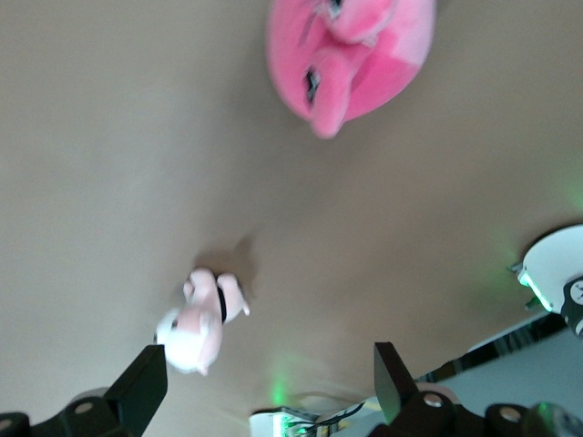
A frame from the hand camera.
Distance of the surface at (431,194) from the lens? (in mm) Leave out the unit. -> 556
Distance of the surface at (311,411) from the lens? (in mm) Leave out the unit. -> 1187
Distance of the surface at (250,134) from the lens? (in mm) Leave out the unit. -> 486
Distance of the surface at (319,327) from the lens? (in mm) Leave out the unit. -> 827
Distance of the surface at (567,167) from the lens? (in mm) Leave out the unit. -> 519
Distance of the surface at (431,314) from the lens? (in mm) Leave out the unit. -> 789
